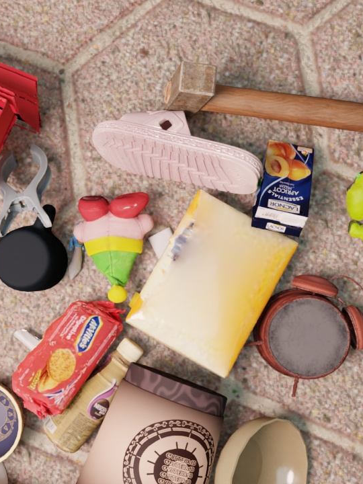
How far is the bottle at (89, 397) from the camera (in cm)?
82.3
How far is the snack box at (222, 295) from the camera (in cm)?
78.8
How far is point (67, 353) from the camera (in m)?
0.760
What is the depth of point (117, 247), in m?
0.772
